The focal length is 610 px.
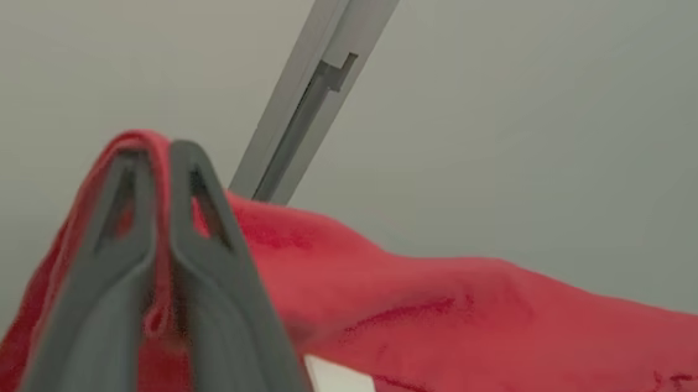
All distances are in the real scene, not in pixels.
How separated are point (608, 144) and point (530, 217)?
99 millimetres

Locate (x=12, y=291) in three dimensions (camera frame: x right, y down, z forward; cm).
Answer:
(-27.4, 8.4, 46.2)

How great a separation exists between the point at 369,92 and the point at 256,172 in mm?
112

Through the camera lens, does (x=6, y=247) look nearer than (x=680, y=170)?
Yes

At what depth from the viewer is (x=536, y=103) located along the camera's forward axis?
0.589 meters

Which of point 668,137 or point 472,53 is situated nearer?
point 472,53

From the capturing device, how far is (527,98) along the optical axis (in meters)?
0.581

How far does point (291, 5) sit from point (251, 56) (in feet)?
0.152

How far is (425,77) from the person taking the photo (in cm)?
52.1

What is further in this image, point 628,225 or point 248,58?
point 628,225

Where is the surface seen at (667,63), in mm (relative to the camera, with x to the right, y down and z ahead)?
(282, -123, 629)

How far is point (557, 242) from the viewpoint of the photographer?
0.716 m

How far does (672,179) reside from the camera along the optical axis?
73.2 cm

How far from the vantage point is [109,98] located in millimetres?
407

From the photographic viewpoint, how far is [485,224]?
0.653 meters

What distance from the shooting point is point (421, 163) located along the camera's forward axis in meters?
0.573

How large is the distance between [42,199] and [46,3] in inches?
6.19
